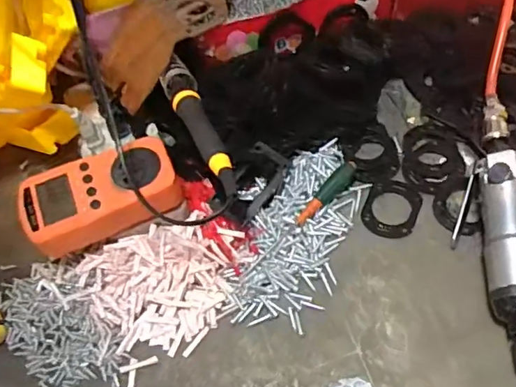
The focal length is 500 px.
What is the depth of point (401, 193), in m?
0.457
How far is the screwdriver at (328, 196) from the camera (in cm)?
45.2
